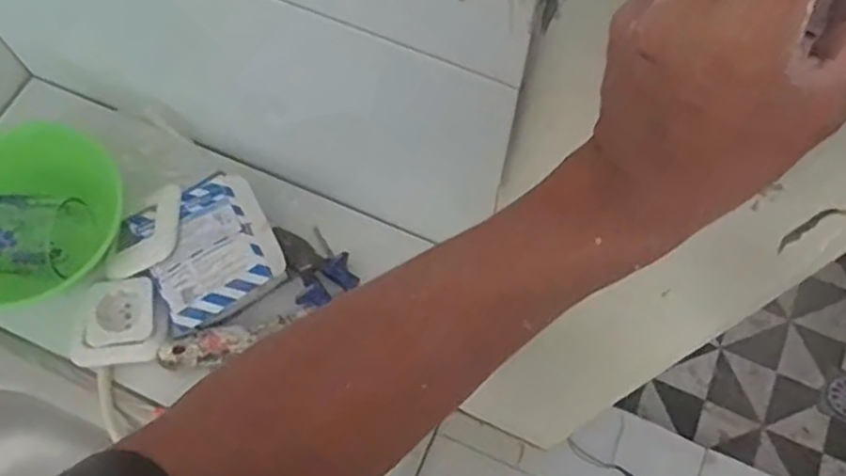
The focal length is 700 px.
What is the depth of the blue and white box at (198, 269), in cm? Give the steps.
Edge pixels: (117, 248), (246, 181)
Physical size: about 12.7 cm
Size in the image = sqrt((246 - 117)^2 + (248 - 181)^2) = 145 px
Depth = focal length * physical size / size in the image = 700 * 12.7 / 145 = 61.3 cm
